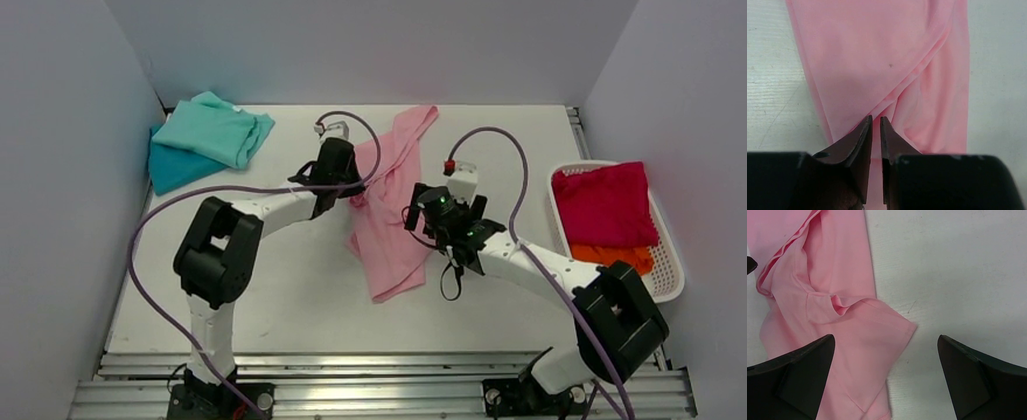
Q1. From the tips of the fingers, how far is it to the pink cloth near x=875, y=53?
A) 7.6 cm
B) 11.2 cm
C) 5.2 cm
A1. A)

